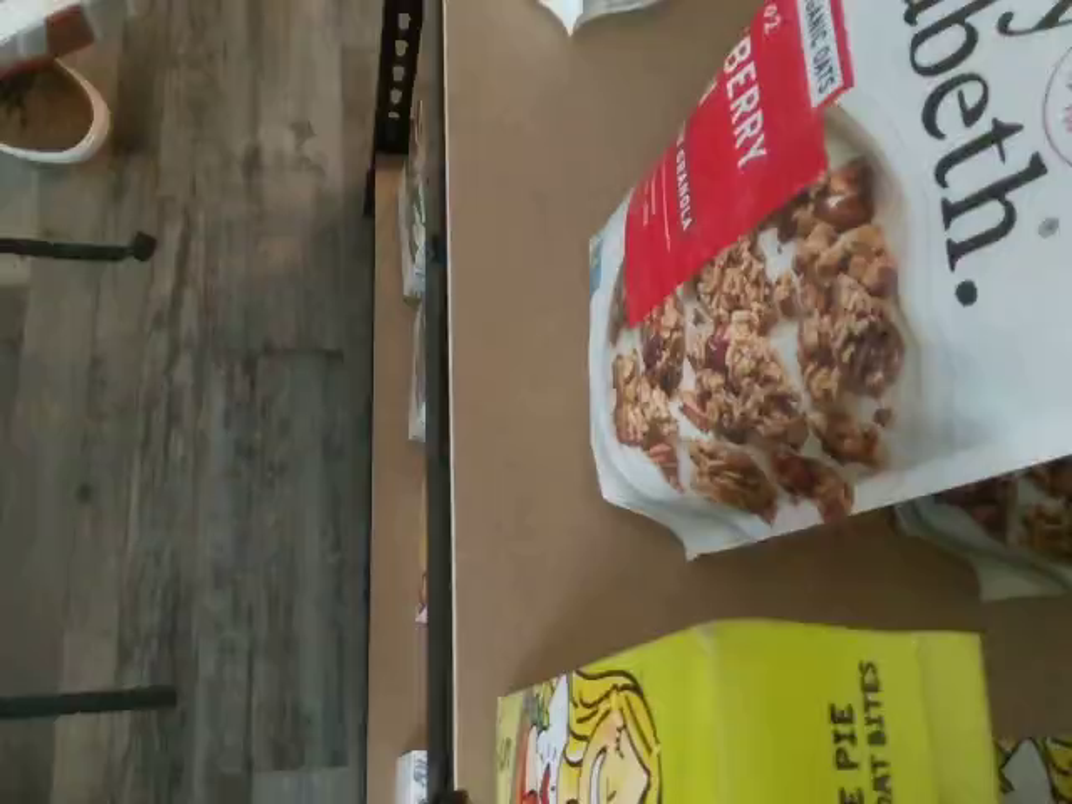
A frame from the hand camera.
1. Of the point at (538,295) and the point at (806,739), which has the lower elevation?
the point at (538,295)
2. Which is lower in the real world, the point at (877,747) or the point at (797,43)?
the point at (797,43)
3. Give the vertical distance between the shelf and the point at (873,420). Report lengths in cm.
11.4 centimetres
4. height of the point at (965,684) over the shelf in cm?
15.1 centimetres
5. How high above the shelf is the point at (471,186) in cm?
0.0 centimetres
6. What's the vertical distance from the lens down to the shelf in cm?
30.1 centimetres
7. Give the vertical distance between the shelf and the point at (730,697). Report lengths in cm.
15.2 centimetres
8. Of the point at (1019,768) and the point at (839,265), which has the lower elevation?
the point at (1019,768)
